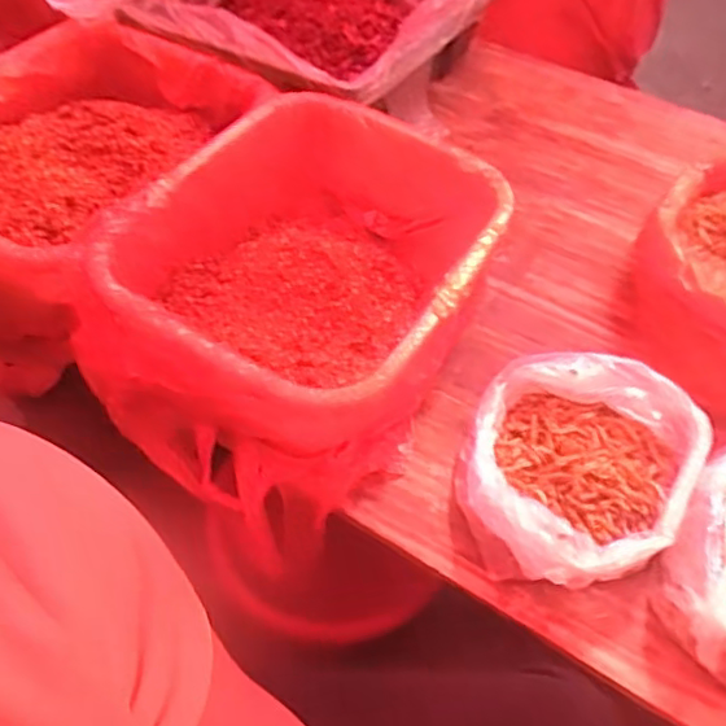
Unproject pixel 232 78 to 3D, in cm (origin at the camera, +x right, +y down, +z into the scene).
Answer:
(-16.0, -35.0, 93.1)

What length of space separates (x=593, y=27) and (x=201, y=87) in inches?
27.46

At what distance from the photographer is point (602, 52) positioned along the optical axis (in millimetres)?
1328

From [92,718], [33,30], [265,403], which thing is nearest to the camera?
[92,718]

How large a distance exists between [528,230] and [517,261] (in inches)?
2.50

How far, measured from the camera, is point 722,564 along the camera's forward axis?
60.7 centimetres

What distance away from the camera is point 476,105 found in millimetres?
1130

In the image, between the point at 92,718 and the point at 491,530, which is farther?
the point at 491,530

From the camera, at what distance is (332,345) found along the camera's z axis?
786 mm

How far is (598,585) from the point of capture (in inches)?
25.77

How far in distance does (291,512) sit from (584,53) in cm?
102.2

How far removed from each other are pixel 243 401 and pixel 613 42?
1.060 m

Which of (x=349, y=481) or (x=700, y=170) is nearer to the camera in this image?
(x=349, y=481)

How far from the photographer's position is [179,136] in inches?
35.60

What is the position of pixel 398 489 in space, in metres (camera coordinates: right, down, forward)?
(0.033, 0.118, 0.706)

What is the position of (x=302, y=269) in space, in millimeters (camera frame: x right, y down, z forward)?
(-64, -100, 808)

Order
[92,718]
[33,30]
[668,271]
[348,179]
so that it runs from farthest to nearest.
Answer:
[33,30]
[348,179]
[668,271]
[92,718]

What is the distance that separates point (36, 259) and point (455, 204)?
0.433 meters

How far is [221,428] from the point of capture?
70.2 cm

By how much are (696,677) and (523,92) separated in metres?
0.876

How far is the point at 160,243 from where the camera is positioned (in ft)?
2.492

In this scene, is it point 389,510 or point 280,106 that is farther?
point 280,106

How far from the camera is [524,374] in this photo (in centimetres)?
73.6
